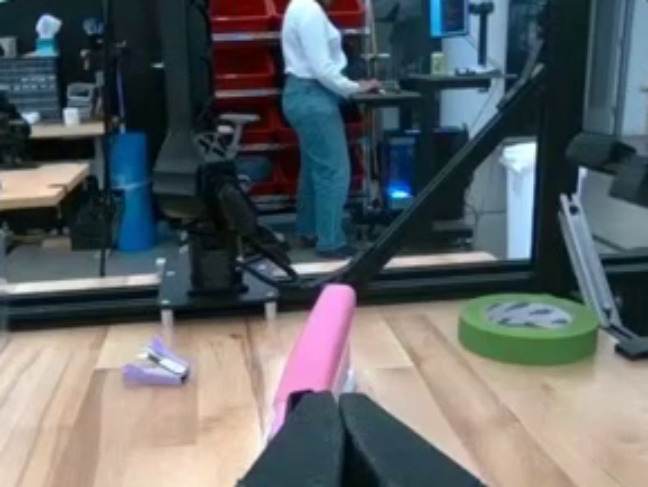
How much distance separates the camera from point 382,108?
4408mm

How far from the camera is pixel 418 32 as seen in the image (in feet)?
15.183

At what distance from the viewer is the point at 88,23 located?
15.657 feet

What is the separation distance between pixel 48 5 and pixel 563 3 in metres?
4.690

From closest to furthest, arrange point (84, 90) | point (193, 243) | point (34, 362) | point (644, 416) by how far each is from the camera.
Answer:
point (644, 416)
point (34, 362)
point (193, 243)
point (84, 90)

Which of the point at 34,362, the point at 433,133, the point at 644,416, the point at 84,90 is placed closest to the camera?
the point at 644,416

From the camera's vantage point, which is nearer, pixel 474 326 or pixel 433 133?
pixel 474 326

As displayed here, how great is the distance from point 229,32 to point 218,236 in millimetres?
4244

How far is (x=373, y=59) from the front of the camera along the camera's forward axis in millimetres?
4631

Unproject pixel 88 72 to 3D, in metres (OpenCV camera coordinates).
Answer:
(-1.554, -1.115, 4.777)

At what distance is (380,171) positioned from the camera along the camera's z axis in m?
4.526

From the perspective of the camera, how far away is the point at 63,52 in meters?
4.767

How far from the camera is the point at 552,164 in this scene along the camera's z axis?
0.781 metres

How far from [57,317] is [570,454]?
0.519 m

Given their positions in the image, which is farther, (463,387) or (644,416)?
(463,387)

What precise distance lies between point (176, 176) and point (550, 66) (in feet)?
1.272

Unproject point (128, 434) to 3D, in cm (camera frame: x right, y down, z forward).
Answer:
(-14.2, 13.8, 51.0)

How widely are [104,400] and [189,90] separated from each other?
12.15 inches

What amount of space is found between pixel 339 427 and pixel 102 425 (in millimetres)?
481

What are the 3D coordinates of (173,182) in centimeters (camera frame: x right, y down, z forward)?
(-15.0, -5.9, 71.7)

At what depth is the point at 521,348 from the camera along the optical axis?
2.057ft

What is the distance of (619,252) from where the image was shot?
2.889 ft

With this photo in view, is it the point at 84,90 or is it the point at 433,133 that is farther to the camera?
the point at 84,90
